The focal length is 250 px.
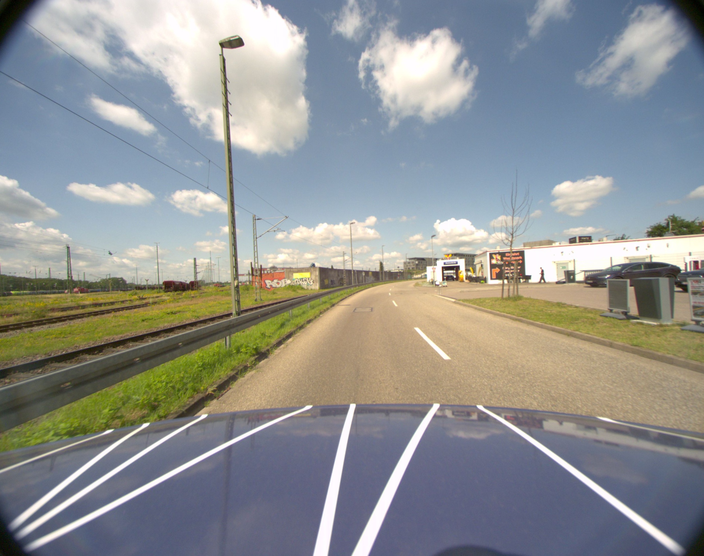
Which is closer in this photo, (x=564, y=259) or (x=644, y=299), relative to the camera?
(x=644, y=299)

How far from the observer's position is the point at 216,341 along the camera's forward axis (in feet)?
14.4

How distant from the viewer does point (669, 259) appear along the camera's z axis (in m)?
26.7

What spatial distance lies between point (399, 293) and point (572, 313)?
1700 cm

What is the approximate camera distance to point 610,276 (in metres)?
17.1

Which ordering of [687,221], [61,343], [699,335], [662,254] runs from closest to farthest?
[699,335], [61,343], [662,254], [687,221]

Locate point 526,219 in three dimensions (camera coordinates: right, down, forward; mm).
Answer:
(7455, -2647, 10636)

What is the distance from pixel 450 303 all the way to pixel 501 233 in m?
5.83

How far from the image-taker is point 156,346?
8.20m

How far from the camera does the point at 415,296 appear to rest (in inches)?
870

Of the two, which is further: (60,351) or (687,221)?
(687,221)

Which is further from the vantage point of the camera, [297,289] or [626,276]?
[297,289]

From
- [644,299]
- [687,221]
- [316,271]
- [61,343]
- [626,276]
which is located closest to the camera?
[644,299]

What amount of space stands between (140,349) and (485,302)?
15.0 m

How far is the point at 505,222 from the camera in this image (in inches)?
473

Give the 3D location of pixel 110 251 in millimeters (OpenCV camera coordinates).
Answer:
(-28800, -3465, 29350)

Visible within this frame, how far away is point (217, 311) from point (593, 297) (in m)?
22.2

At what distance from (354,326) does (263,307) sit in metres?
10.5

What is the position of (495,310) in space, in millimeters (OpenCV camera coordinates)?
(6322, 1310, 10997)

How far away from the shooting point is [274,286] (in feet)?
145

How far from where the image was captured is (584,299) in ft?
44.5

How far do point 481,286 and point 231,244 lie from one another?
31.4 m

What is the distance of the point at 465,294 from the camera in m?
20.9
